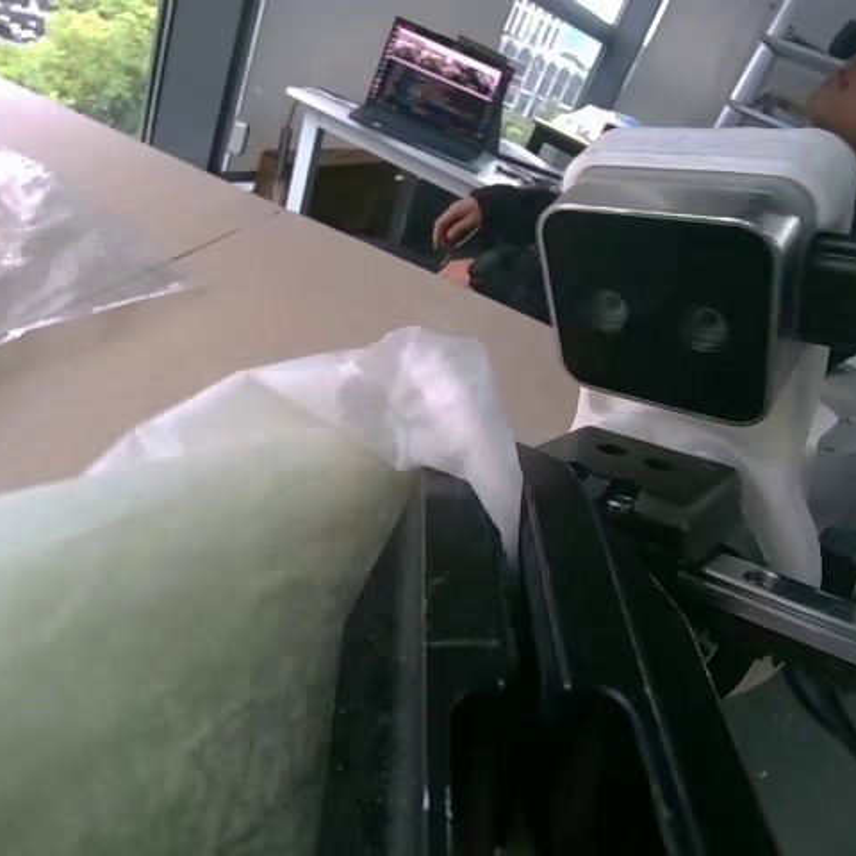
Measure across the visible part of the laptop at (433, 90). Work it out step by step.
Actual size: about 26.5 cm
Endpoints: (379, 67), (500, 118)
Size in pixels = sqrt((500 - 379)^2 + (118 - 67)^2) = 131 px
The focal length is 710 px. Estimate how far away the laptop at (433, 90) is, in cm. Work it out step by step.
Distance = focal length * actual size / size in pixels = 710 * 26.5 / 131 = 143.6 cm
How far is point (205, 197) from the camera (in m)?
0.602
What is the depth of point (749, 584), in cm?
10.8
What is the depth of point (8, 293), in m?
0.354
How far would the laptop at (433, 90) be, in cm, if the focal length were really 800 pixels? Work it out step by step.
Distance = focal length * actual size / size in pixels = 800 * 26.5 / 131 = 161.8 cm
